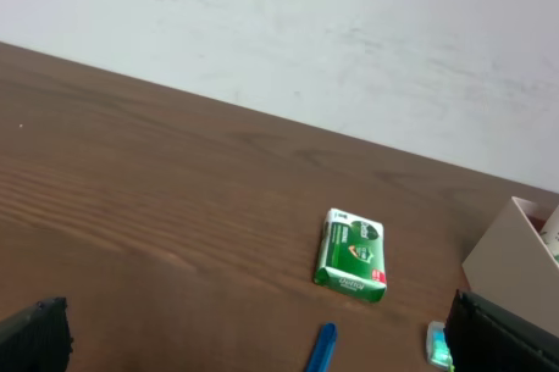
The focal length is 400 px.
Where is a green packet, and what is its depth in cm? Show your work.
Pixel: (349, 267)
Endpoints: (321, 245), (383, 265)
Span in pixels = √((383 − 321)² + (265 − 245)²) = 65 px
Real span ≈ 5.6 cm
Depth = focal length × real span / span in pixels = 400 × 5.6 / 65 = 34.5 cm
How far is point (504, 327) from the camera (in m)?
0.07
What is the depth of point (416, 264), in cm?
39.9
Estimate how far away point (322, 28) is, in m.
0.55
